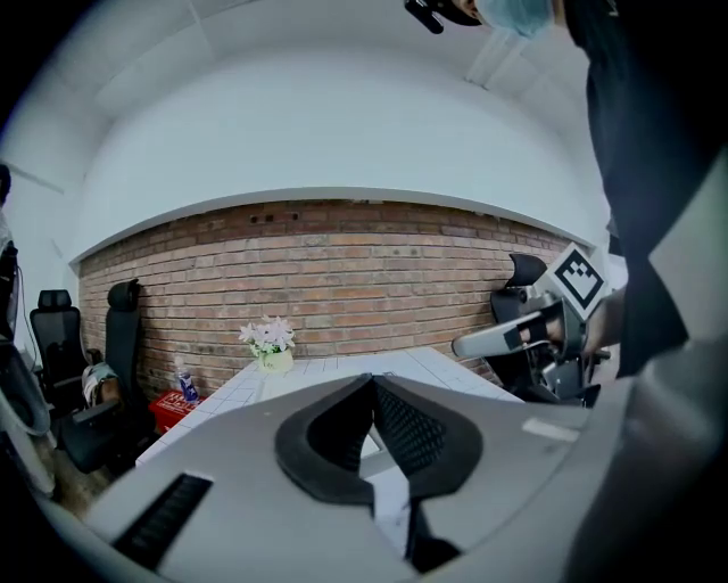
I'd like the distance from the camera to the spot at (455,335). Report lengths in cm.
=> Roughly 81.0cm.
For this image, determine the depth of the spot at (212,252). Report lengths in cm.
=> About 63.9cm from the camera.
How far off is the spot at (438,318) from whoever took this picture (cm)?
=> Around 79.6cm.
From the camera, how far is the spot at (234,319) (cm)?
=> Its depth is about 65.4cm.
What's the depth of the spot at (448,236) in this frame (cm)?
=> It's about 81.3cm away.
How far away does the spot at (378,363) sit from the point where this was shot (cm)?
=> The camera is 64.0cm from the spot at (378,363).
